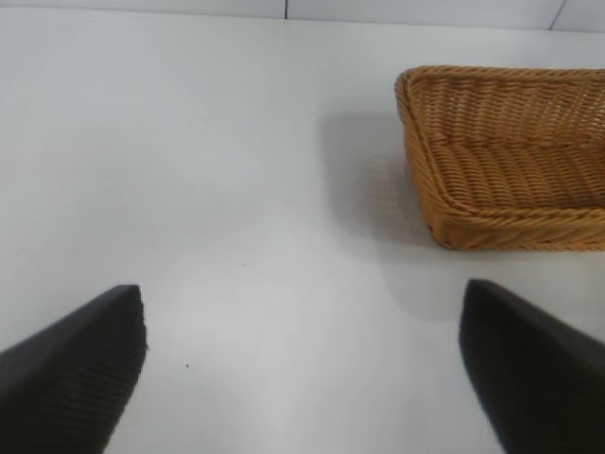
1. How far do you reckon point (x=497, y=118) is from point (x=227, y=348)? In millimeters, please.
Approximately 362 millimeters.
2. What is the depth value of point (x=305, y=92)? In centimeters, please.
Looks like 57.6 centimeters.
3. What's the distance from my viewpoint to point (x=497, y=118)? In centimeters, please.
Somewhere near 51.9 centimeters.
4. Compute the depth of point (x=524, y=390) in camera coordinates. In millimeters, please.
95 millimeters, roughly.
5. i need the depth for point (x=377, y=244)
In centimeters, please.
Close to 45.0 centimeters.
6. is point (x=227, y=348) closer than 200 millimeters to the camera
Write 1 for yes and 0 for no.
0
